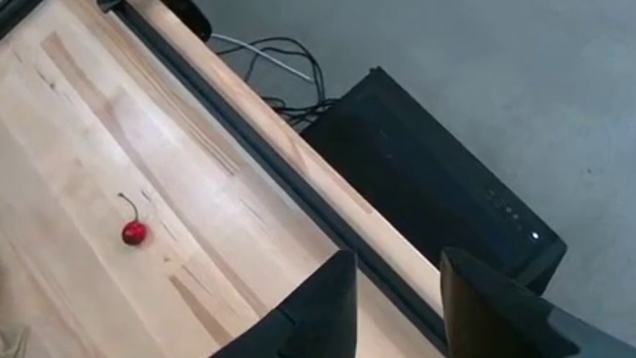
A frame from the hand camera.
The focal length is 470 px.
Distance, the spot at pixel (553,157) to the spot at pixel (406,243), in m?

Straight line: 1.006 meters.

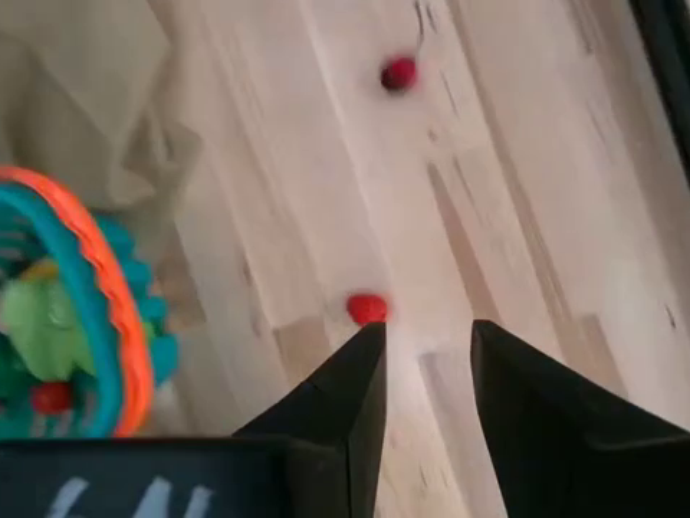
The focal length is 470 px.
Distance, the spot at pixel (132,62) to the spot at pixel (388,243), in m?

Straight line: 0.199 meters.

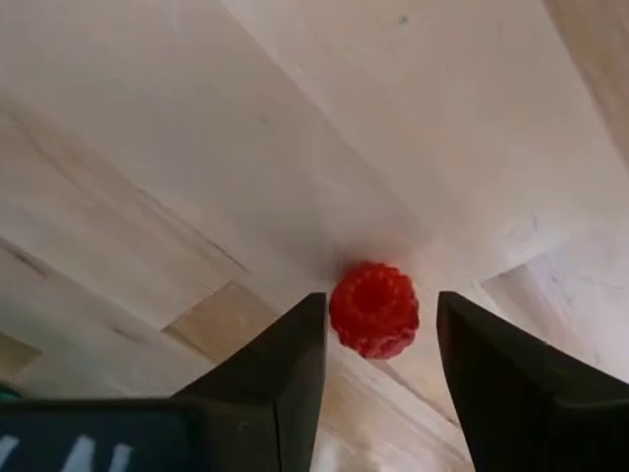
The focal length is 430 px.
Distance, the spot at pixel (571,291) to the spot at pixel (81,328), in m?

Straight line: 0.149 meters.

